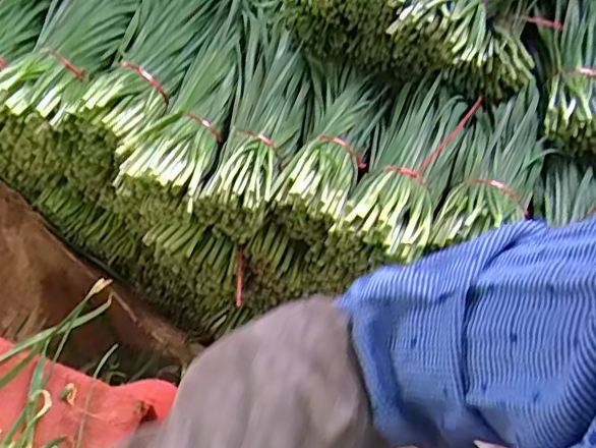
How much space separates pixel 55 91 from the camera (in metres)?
0.700

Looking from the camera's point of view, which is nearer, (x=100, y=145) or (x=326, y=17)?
(x=100, y=145)

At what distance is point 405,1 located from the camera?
753 mm

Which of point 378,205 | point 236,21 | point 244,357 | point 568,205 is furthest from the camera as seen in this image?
point 236,21

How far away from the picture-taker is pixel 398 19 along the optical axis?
0.741 metres

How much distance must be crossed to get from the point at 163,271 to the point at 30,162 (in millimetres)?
221

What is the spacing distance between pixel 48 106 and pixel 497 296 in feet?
1.961

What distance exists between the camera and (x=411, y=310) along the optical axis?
311mm

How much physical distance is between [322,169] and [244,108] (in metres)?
0.169

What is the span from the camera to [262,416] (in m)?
0.297

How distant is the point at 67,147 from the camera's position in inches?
27.84

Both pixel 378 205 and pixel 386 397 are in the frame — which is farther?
pixel 378 205

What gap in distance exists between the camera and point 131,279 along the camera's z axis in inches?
31.13

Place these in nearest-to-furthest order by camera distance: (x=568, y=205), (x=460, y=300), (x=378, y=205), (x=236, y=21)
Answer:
1. (x=460, y=300)
2. (x=378, y=205)
3. (x=568, y=205)
4. (x=236, y=21)

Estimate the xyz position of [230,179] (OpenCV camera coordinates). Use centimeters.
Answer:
(-7.3, -4.8, 62.2)

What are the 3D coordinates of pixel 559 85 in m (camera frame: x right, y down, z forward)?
(0.337, -0.178, 0.742)

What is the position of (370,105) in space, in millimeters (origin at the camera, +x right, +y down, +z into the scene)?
(91, -148, 722)

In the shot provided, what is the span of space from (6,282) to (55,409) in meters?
0.427

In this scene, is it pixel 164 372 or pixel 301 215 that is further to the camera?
pixel 164 372

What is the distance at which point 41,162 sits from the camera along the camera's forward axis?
2.408 ft

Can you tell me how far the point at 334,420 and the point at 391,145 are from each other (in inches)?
18.20

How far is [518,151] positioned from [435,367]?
48.1 cm

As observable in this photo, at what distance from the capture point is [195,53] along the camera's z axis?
78.6cm
